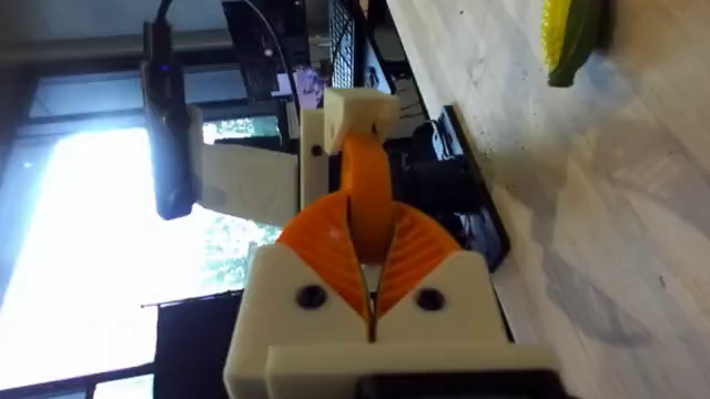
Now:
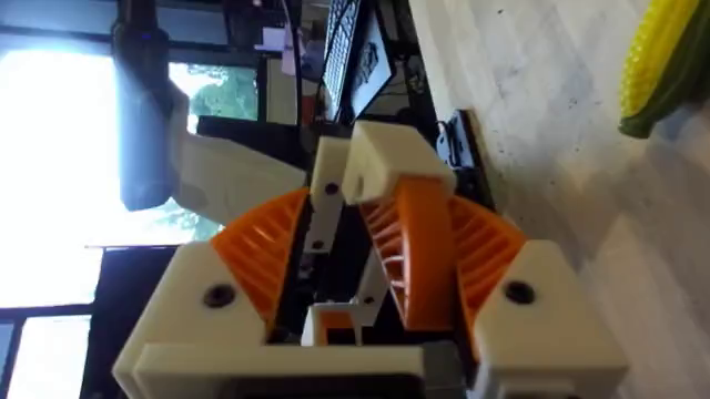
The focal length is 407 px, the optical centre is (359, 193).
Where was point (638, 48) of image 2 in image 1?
[546, 14]
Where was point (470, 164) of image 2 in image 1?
[460, 151]
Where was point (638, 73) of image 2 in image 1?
[549, 34]
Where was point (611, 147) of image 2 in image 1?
[556, 104]
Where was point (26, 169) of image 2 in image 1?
[84, 239]
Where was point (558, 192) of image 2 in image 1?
[528, 155]
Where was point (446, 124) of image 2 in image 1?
[437, 121]
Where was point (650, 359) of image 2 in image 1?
[618, 279]
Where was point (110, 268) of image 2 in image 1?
[167, 323]
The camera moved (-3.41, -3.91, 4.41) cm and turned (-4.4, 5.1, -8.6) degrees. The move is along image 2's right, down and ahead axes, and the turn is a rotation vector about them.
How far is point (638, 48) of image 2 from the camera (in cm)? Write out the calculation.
In image 1: (546, 14)
Lens distortion: small
With the camera's turn undone = (546, 14) rotated by (4.4, -5.1, 8.6) degrees = (536, 11)
Shift in x = 536 - 638 = -102 px
Pixels from centre = 536 - 359 = 177 px
Depth = (focal length * move right - pixels from centre * move ahead) / shift = (407 * (-3.41) - 177 * 4.41) / (-102) = (-1387.87 - 780.57) / (-102) = -2168.44 / (-102) = 21.3 cm
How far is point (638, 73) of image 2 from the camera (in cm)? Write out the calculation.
In image 1: (549, 34)
Lens distortion: small
With the camera's turn undone = (549, 34) rotated by (4.4, -5.1, 8.6) degrees = (535, 32)
Shift in x = 535 - 638 = -103 px
Pixels from centre = 535 - 359 = 176 px
Depth = (focal length * move right - pixels from centre * move ahead) / shift = (407 * (-3.41) - 176 * 4.41) / (-103) = (-1387.87 - 776.16) / (-103) = -2164.03 / (-103) = 21.0 cm
